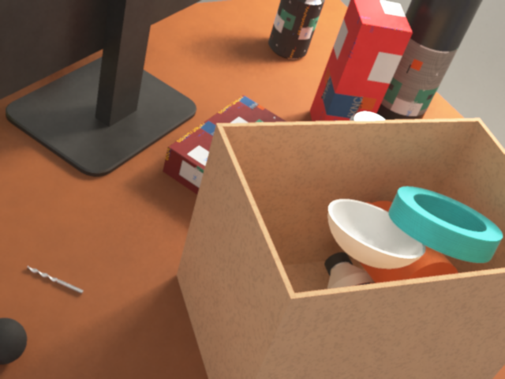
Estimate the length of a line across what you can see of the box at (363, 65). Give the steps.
Actual size ≈ 9.6 cm
Opposite edges: (330, 53), (392, 76)
Apparent size = √((392 − 330)² + (76 − 53)²) = 66 px
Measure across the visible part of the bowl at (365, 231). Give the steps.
Actual size ≈ 9.2 cm
Opposite edges: (332, 202), (404, 265)
Apparent size = √((404 − 332)² + (265 − 202)²) = 96 px
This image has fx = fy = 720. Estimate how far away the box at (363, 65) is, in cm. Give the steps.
Distance = focal length × actual size / apparent size = 720 × 9.6 / 66 = 104.7 cm
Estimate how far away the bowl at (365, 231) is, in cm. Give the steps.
Distance = focal length × actual size / apparent size = 720 × 9.2 / 96 = 69.0 cm
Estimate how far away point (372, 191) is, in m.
0.803
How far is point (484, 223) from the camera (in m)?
0.710
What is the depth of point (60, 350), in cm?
70.7
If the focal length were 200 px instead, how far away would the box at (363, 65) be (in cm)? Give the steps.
Distance = focal length × actual size / apparent size = 200 × 9.6 / 66 = 29.1 cm
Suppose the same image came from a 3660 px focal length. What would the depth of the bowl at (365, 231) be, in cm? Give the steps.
Distance = focal length × actual size / apparent size = 3660 × 9.2 / 96 = 350.8 cm
